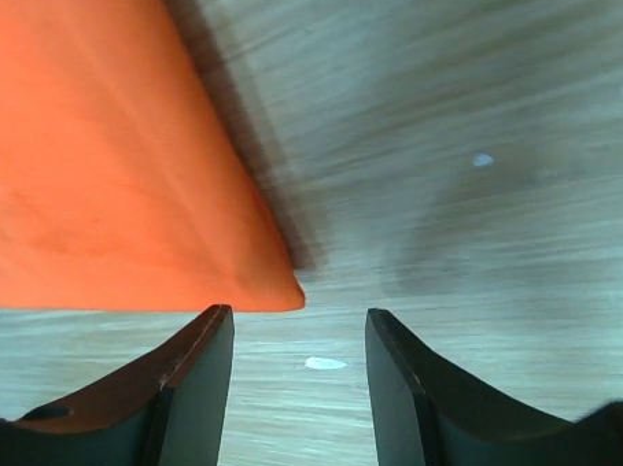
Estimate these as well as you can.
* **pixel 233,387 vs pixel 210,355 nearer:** pixel 210,355
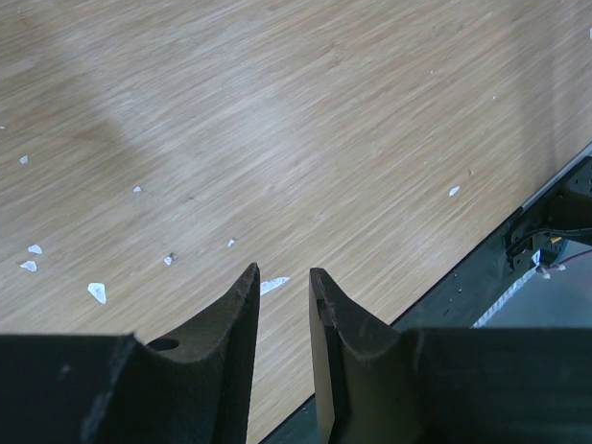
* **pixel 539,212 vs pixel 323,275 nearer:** pixel 323,275
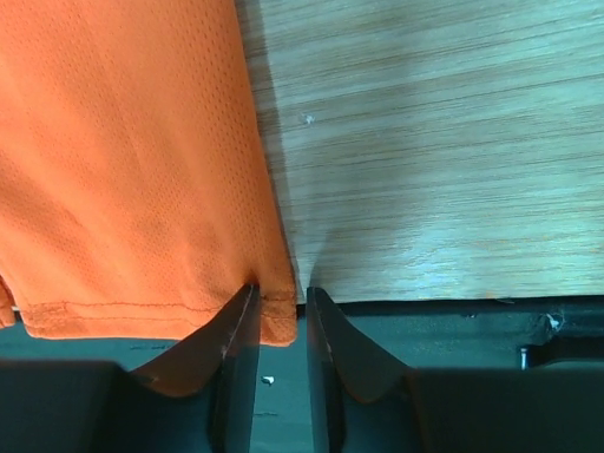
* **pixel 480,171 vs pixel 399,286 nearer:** pixel 480,171
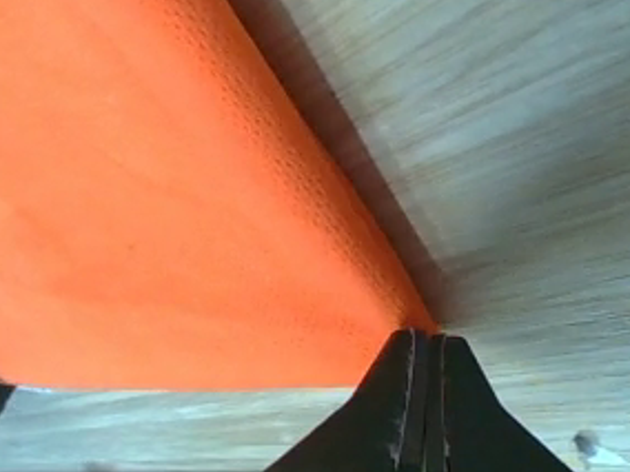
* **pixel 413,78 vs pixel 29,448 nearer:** pixel 413,78
